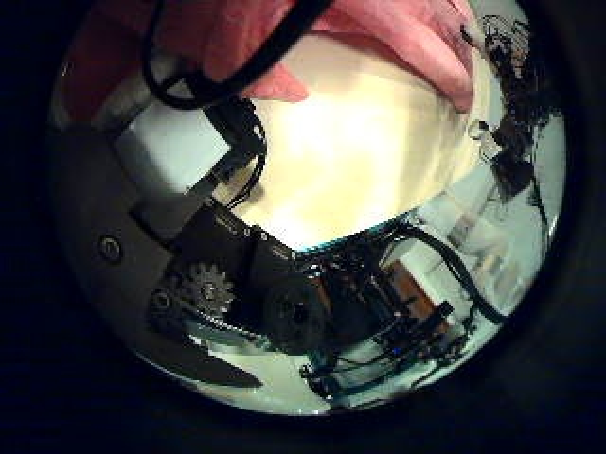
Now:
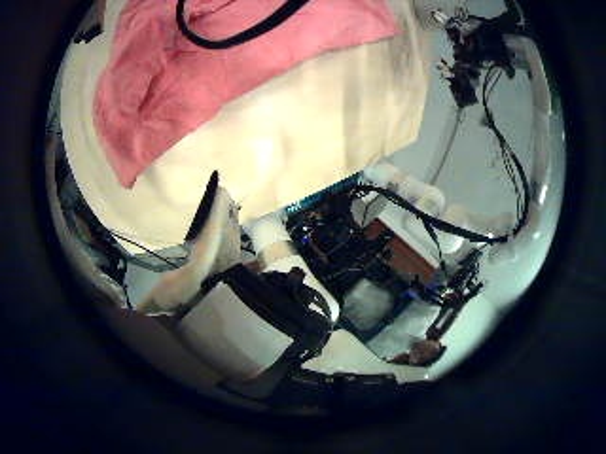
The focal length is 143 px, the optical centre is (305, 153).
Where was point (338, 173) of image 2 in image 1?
[392, 206]
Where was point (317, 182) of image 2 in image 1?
[353, 220]
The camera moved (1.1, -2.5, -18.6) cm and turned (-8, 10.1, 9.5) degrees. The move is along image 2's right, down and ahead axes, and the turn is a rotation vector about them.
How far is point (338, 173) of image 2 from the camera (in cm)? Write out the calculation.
In image 1: (392, 206)
Lens distortion: too large to triangulate
Depth by eye: about 40.3 cm
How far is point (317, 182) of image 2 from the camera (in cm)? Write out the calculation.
In image 1: (353, 220)
Lens distortion: too large to triangulate
Depth by eye: about 37.4 cm
